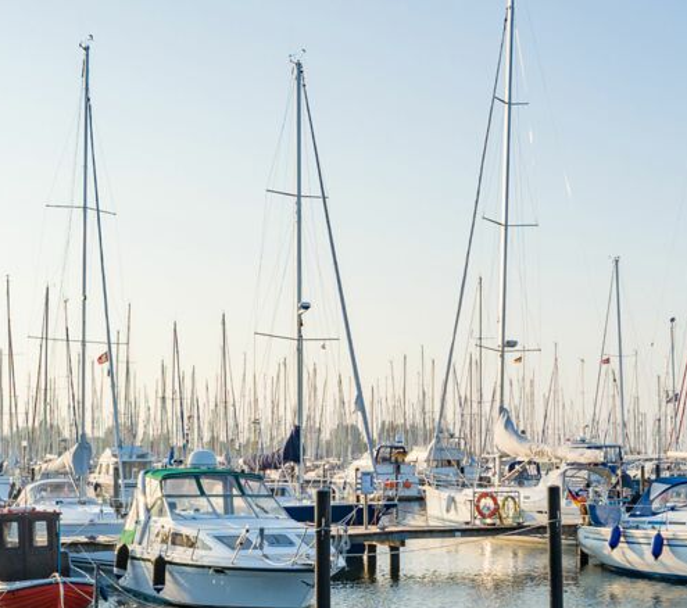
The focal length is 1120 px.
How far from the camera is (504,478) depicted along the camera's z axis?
154 ft

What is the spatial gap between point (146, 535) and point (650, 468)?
5173cm

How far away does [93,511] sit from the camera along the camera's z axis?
121ft

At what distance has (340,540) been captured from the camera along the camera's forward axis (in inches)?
1154

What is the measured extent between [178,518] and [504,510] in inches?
683

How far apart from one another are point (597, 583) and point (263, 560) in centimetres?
1288

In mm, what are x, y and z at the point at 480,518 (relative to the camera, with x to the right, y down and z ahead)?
(5163, 8061, 41626)

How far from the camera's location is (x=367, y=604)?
30231mm

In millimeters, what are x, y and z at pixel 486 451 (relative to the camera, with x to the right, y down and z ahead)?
(9389, 9715, 72949)

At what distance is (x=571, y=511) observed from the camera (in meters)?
42.0

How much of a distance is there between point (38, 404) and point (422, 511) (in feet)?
81.7

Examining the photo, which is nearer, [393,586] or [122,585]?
[122,585]

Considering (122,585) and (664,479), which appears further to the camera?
(664,479)

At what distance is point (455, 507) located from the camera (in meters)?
45.1

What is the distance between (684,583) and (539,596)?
4.48 m

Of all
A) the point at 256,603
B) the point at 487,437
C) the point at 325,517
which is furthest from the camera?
the point at 487,437

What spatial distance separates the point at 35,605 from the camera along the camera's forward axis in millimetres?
25195

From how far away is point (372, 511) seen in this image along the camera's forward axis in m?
41.9

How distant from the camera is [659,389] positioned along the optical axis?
77724mm

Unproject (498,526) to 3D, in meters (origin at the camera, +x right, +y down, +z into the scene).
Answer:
(4.96, 7.10, 35.29)

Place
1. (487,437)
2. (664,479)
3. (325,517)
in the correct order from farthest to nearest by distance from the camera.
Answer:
1. (487,437)
2. (664,479)
3. (325,517)

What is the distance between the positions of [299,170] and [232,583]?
2272 cm
